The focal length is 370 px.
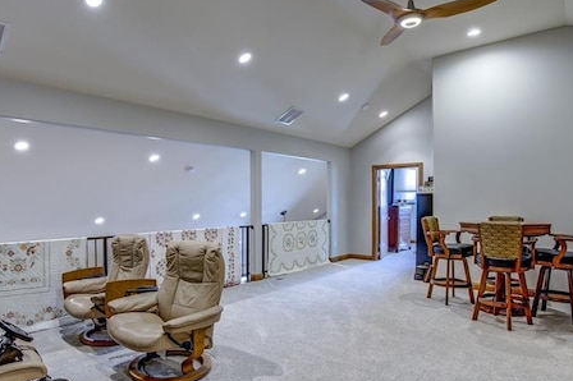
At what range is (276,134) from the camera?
23.3ft

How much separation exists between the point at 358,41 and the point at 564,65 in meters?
2.86

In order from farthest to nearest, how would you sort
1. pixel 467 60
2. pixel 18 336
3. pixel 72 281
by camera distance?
pixel 467 60
pixel 72 281
pixel 18 336

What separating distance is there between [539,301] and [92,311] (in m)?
5.44

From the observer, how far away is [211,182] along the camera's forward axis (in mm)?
7363

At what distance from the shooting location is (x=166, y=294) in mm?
3289

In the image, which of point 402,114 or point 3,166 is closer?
point 3,166

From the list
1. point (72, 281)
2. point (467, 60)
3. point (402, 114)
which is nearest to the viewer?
point (72, 281)

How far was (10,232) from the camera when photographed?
16.8ft

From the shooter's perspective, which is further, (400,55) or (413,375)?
(400,55)

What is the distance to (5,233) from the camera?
5067 millimetres

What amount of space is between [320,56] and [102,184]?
390cm

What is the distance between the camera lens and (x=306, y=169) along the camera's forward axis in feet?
30.3

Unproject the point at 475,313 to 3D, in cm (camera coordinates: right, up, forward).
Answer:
(217, -145, 458)

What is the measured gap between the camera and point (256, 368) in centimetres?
307

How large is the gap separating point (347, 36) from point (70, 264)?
4670mm

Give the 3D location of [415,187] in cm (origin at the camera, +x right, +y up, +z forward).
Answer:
(394, 7, 1225)

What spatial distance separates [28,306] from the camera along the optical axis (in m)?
3.74

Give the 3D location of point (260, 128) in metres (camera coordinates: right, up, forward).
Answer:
(-0.50, 1.10, 6.68)

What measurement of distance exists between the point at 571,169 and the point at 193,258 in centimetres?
544

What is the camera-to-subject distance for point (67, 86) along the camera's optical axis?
399 cm

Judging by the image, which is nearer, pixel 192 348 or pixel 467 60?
pixel 192 348

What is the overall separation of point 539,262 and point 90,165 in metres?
6.06
